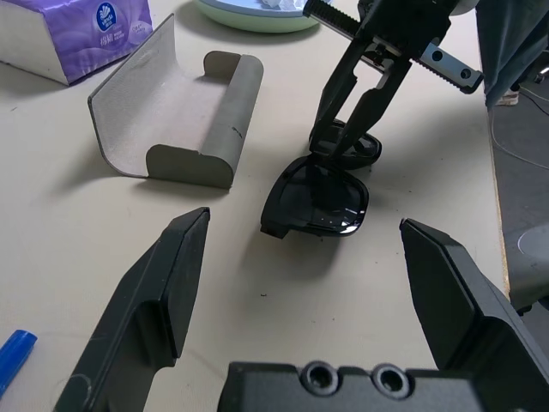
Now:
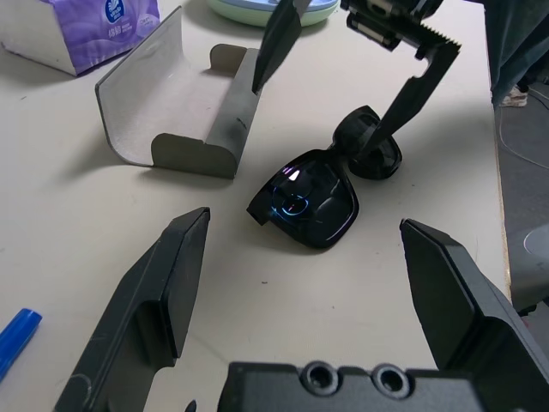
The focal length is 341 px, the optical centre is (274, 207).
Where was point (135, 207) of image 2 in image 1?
[131, 219]
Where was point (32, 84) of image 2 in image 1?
[23, 94]
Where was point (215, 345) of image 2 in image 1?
[215, 361]
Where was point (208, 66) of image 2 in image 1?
[202, 73]
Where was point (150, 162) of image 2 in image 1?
[145, 173]
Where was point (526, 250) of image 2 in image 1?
[520, 251]
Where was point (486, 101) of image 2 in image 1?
[481, 103]
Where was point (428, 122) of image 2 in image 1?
[423, 126]
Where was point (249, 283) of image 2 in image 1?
[248, 296]
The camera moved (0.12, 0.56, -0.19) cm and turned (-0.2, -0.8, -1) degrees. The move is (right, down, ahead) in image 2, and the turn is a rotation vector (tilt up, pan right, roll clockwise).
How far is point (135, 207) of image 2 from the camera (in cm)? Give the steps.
Match in image 1: (131, 219)
Lens distortion: small
Without the rotation = (131, 219) rotated by (0.2, 0.8, 1) degrees = (136, 215)
Shift in y = 215 − 207 = 8 px, too small to triangulate
Estimated depth ≈ 21.9 cm
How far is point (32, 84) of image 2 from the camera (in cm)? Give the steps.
Match in image 1: (23, 94)
Lens distortion: small
Without the rotation = (23, 94) rotated by (0.2, 0.8, 1) degrees = (32, 90)
Shift in y = 90 − 84 = 6 px, too small to triangulate
Estimated depth ≈ 29.5 cm
